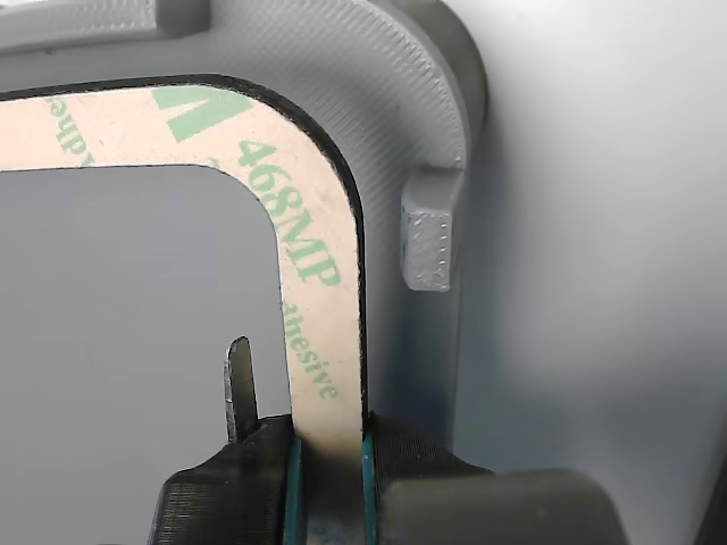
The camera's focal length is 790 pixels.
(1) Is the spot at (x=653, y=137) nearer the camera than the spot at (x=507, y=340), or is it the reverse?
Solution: the spot at (x=653, y=137)
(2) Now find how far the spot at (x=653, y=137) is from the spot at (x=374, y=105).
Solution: 76 mm
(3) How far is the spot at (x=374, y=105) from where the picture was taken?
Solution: 130 mm
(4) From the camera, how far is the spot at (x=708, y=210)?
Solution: 174 mm
